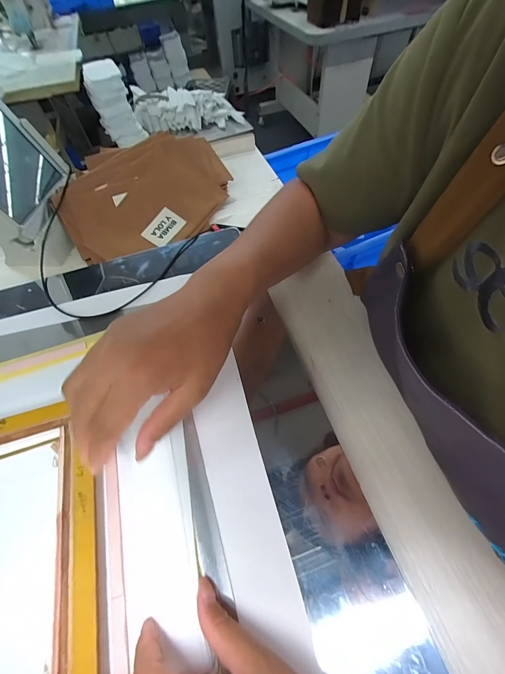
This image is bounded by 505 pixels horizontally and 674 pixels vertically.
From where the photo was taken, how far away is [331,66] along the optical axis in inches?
65.26

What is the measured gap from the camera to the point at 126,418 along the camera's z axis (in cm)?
18.7

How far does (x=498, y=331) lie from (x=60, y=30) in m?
2.647

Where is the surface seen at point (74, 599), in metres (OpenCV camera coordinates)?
(-0.122, 0.180, 0.201)

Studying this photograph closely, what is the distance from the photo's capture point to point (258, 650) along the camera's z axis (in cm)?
17.5

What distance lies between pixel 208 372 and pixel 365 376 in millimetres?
186

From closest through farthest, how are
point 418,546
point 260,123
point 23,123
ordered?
point 418,546
point 23,123
point 260,123

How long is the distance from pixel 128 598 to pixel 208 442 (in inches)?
4.66

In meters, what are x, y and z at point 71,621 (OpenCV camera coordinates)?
(-0.120, 0.188, 0.194)

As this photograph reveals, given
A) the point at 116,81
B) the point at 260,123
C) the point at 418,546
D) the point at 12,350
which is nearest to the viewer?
the point at 418,546

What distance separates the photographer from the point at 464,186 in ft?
0.592

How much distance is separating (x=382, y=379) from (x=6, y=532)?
1.215 feet

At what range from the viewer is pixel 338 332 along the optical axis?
0.338 meters

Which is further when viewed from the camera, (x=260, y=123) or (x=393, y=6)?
(x=260, y=123)

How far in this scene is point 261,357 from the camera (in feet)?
1.268

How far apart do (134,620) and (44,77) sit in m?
2.007

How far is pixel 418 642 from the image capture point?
0.238 metres

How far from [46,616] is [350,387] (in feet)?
1.013

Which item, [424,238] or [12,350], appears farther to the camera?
[12,350]

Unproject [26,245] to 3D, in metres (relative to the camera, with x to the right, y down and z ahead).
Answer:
(-0.318, -0.128, 0.412)

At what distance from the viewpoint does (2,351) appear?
0.347 m

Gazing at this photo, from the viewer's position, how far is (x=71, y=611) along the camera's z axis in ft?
0.649

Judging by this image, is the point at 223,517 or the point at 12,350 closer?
the point at 223,517
